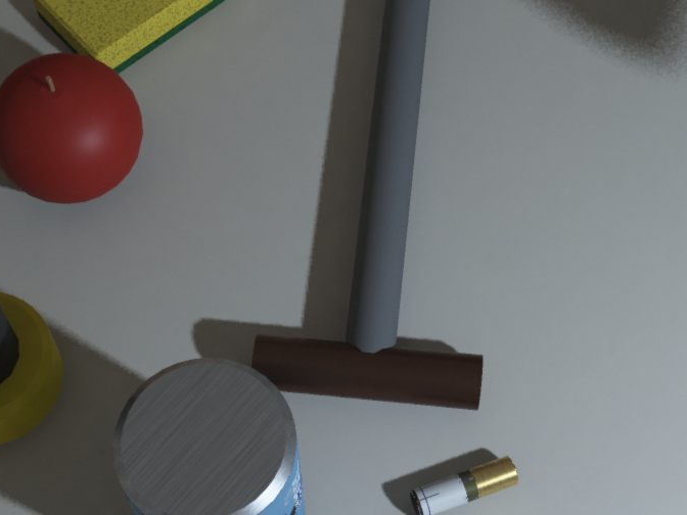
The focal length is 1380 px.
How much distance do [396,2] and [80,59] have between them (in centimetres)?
17.8

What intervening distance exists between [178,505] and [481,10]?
368 mm

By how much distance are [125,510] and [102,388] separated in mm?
63

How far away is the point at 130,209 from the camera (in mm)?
729

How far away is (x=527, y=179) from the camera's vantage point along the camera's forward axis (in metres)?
0.735

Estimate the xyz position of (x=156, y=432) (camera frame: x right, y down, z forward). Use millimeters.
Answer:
(-75, 70, 557)

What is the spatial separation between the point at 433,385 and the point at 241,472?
0.138 metres

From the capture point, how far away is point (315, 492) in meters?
0.659

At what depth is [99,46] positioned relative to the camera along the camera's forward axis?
0.745m

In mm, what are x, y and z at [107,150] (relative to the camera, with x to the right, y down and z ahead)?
(-116, -53, 684)

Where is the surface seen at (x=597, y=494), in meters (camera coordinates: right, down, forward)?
(0.121, 0.113, 0.657)

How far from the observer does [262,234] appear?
2.367 ft

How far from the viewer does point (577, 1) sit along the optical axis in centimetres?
78.8

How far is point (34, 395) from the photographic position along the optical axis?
2.129 ft

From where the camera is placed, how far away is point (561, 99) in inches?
29.84

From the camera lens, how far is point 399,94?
730 millimetres

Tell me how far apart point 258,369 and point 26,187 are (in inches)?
5.93
